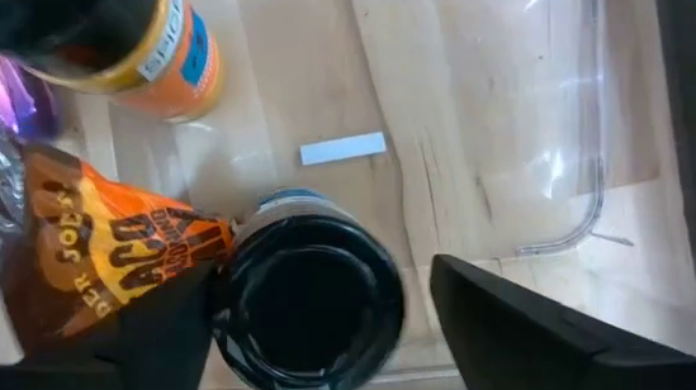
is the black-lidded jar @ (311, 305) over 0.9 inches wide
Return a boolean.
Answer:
True
